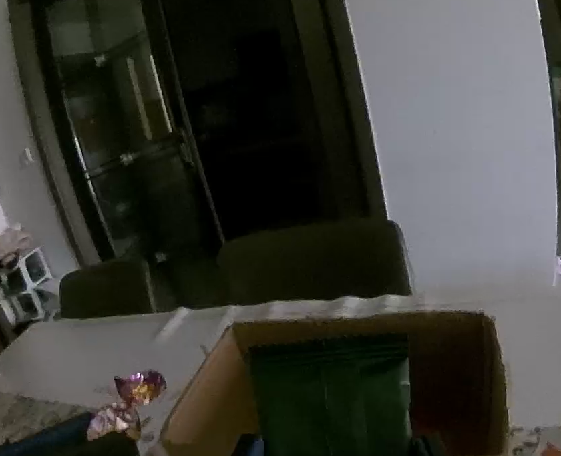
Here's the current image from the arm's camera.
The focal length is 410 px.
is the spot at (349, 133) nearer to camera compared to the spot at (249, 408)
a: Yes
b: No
b
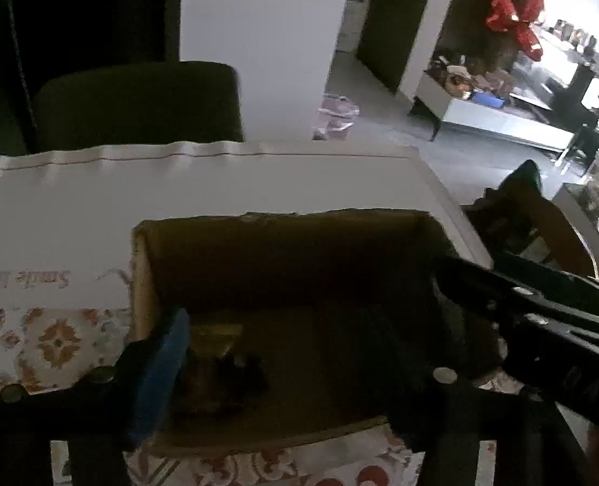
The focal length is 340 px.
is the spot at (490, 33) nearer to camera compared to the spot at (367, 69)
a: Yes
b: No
a
